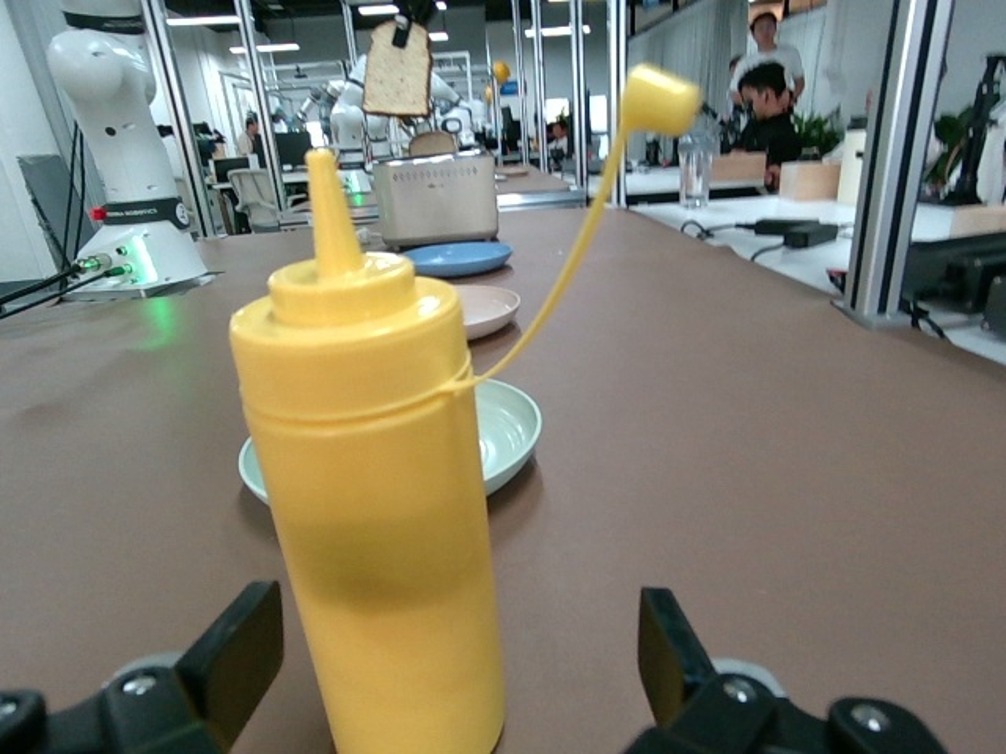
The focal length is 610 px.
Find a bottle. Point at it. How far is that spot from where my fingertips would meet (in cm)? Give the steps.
Where the fingertips would meet: pixel (466, 601), depth ≈ 16.4 cm
Bottle: pixel (351, 357), depth ≈ 13.9 cm
Forward = object depth − fingertip depth = 13.9 − 16.4 = -2.5 cm
Right of the fingertips ≈ -2.5 cm
Down from the fingertips ≈ -6.5 cm
Distance = √(forward² + right² + down²) = √((-2.5)² + (-2.5)² + (-6.5)²) = 7.4 cm
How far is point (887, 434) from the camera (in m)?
0.410
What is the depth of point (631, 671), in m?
0.244
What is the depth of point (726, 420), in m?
0.446
